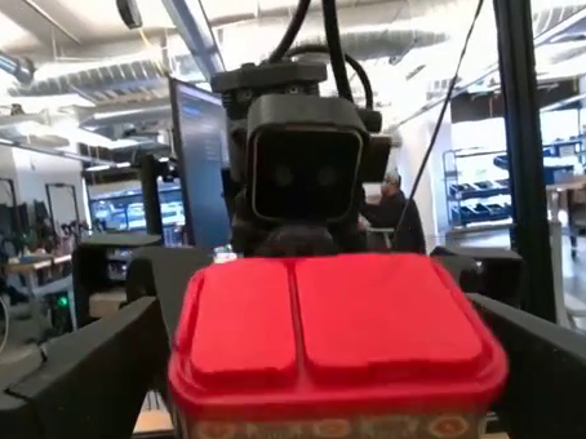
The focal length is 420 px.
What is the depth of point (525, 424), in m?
0.08
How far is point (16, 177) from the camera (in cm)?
519.0
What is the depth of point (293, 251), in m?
0.18
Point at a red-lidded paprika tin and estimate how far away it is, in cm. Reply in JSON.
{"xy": [337, 362], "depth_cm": 7.6}
